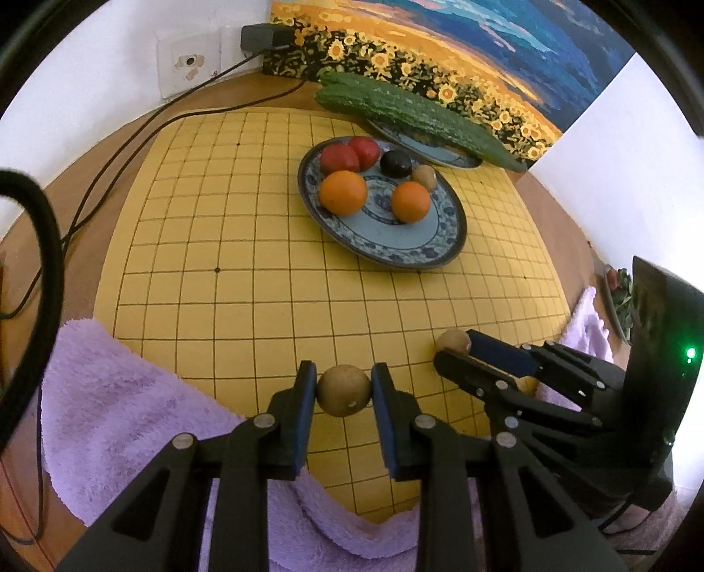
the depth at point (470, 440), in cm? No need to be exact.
7

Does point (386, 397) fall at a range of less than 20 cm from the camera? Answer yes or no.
yes

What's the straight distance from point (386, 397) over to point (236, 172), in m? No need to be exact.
0.20

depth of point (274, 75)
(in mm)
292

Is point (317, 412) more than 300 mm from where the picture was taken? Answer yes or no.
no

